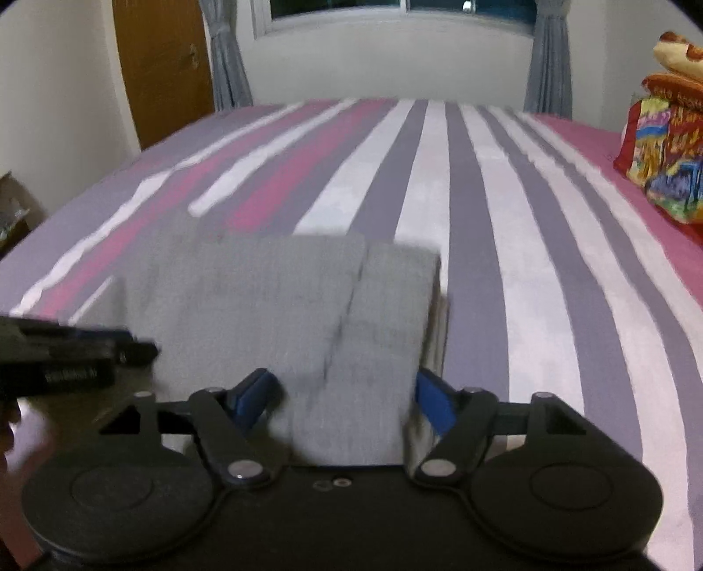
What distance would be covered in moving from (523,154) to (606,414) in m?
0.509

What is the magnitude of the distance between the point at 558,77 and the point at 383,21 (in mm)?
1006

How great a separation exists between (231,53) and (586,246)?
2060mm

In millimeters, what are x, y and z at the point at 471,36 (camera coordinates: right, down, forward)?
(696, -1437, 1268)

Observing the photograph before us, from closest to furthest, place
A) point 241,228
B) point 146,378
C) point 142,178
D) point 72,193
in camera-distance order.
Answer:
point 146,378 → point 241,228 → point 142,178 → point 72,193

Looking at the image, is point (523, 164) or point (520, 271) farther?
point (523, 164)

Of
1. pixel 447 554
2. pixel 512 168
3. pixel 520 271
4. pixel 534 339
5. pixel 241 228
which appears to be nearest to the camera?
pixel 447 554

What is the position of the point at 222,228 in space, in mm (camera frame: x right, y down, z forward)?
(-144, -81, 360)

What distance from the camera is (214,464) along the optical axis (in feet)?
0.183

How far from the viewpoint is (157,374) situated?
175 millimetres

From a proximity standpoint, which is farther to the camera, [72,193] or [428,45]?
[72,193]

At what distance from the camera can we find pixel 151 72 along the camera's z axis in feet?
5.364

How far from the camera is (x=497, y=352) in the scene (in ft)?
0.665

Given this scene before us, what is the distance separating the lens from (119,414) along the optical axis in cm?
7.0

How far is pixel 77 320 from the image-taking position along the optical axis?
25.3cm

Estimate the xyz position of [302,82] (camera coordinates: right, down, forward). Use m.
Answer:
(-0.250, -1.291, 1.649)

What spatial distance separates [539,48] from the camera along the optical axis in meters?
1.120

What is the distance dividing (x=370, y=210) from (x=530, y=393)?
0.852 ft

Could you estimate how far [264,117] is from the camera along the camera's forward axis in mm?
907

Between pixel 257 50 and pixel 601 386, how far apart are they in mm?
2208

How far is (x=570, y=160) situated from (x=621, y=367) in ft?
1.662

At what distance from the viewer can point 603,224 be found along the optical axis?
31.2 cm

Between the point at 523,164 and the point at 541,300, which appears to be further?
the point at 523,164
